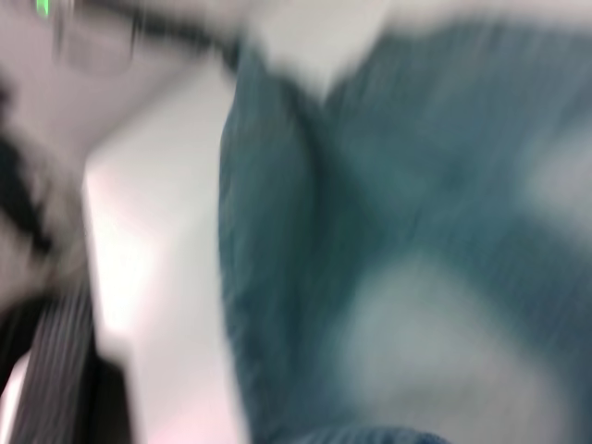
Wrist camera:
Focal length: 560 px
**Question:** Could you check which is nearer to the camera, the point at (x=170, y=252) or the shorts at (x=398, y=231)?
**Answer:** shorts at (x=398, y=231)

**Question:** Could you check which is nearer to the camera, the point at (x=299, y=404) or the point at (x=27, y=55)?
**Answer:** point at (x=299, y=404)

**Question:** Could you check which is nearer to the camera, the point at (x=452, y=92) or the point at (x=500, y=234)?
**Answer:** point at (x=500, y=234)

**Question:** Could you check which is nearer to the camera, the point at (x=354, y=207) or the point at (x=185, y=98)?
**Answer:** point at (x=354, y=207)

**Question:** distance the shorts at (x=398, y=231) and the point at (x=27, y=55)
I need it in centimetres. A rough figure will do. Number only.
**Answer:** 64

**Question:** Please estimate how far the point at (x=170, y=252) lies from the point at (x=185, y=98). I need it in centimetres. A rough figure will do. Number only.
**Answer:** 29

